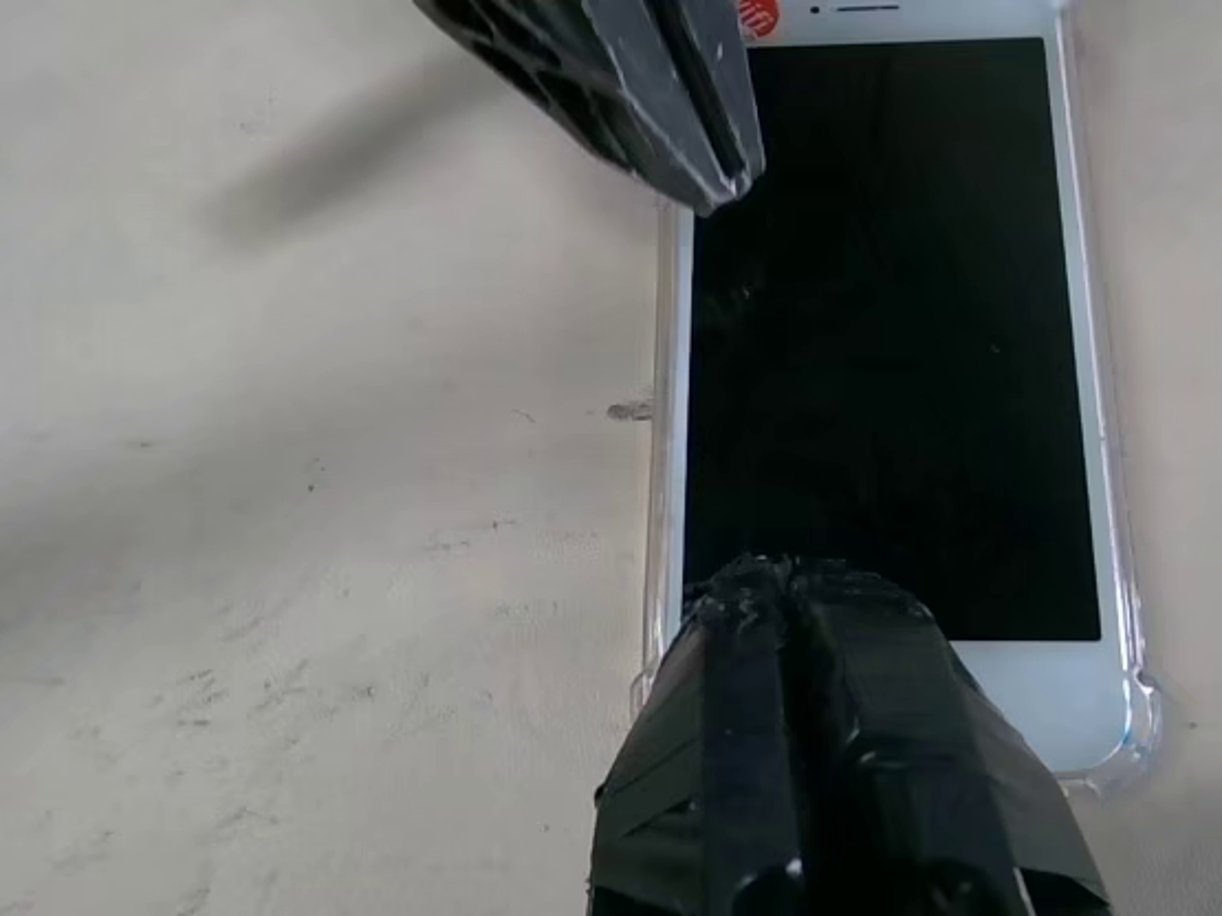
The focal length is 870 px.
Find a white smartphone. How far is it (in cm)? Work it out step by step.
Pixel: (884, 364)
Opposite edges: (657, 391), (1106, 391)
Apparent span = 1106 - 657 = 449 px
True span: about 6.4 cm
Depth = focal length * true span / apparent span = 870 * 6.4 / 449 = 12.4 cm
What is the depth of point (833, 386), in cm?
12.1
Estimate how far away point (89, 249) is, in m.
0.148
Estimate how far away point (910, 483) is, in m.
0.117
